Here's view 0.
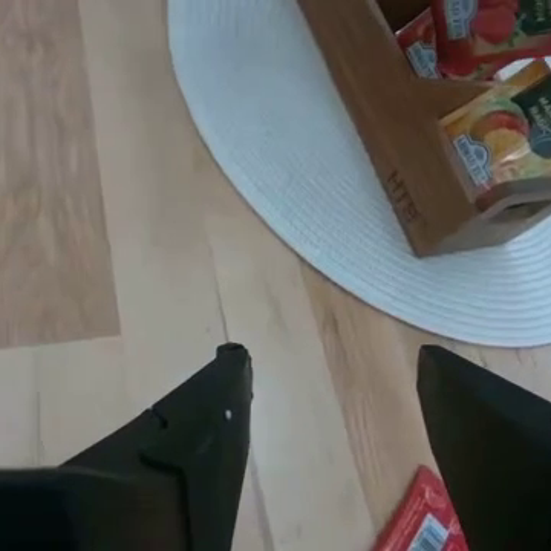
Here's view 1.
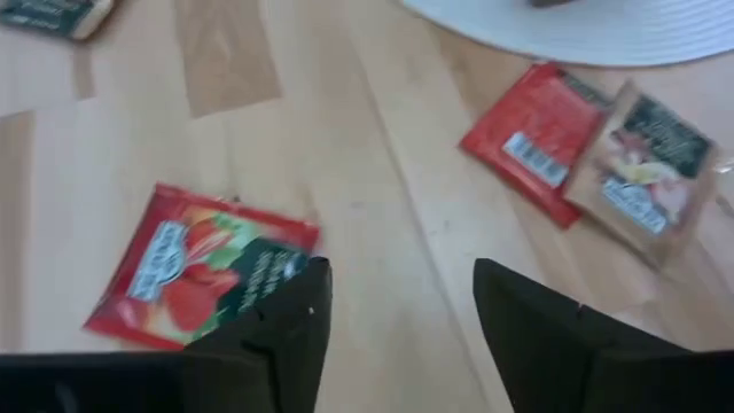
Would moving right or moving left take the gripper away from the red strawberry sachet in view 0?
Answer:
Left
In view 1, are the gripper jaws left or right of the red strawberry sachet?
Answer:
Right
